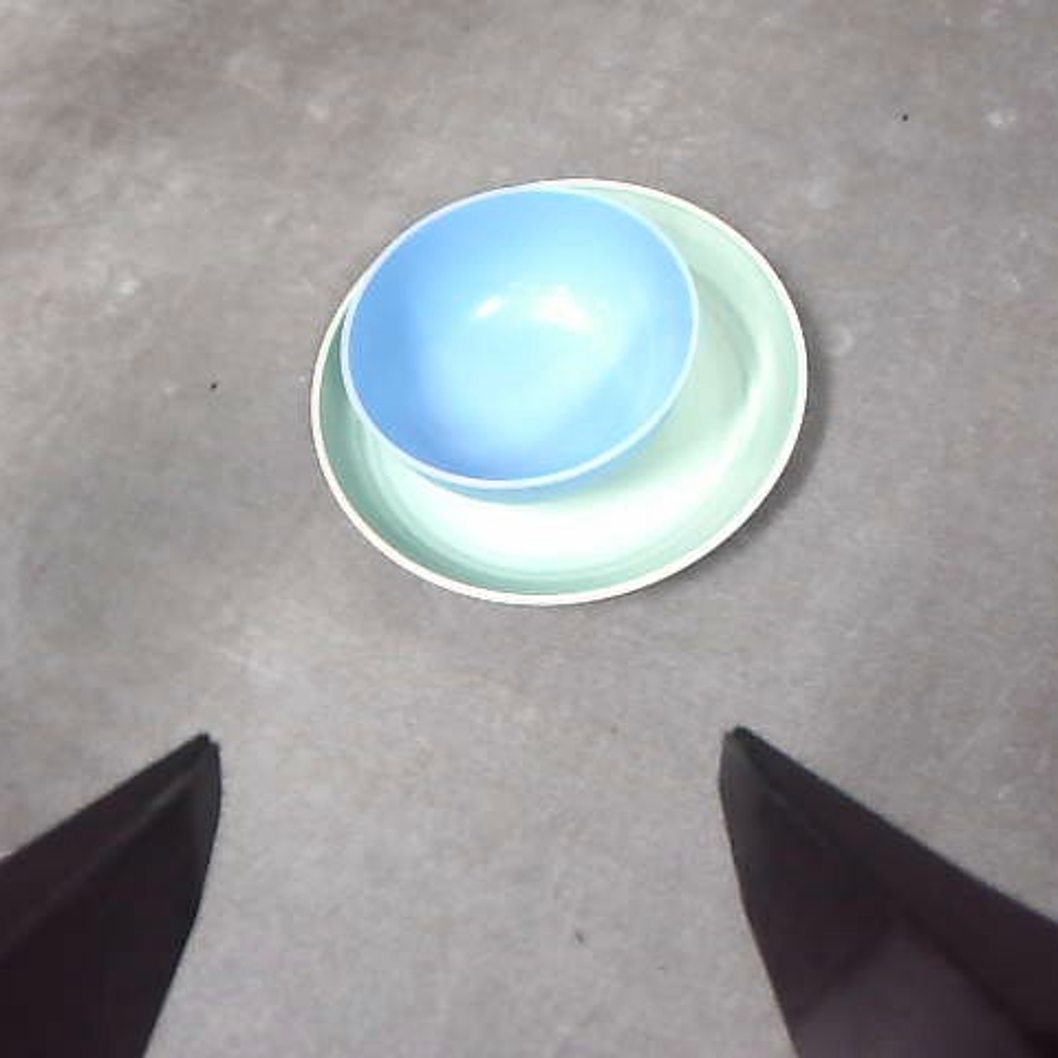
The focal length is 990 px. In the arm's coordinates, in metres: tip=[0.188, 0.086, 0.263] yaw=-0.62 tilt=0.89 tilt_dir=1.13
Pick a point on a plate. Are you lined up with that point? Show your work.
Plate: pixel (717, 472)
Going straight down, the gripper lands at: (620, 955)
Gap right in the image ≈ 0.051 m
Gap up in the image ≈ 0.176 m
Image right, in the arm's axes = (cos(yaw), sin(yaw)) = (cos(-0.62), sin(-0.62)) = (0.814, -0.581)
Image up, in the arm's axes = (-sin(yaw), cos(yaw)) = (0.581, 0.814)
Move = gap right * image right + gap up * image up = 0.051 * (0.814, -0.581) + 0.176 * (0.581, 0.814) = (0.144, 0.114) m
New position = tip + move = (0.188, 0.086) + (0.144, 0.114) = (0.332, 0.200) m
Distance to move = sqrt(0.144^2 + 0.114^2) = 0.184 m
Lined up (within 0.02 m)? 0.184 >= 0.02, so no
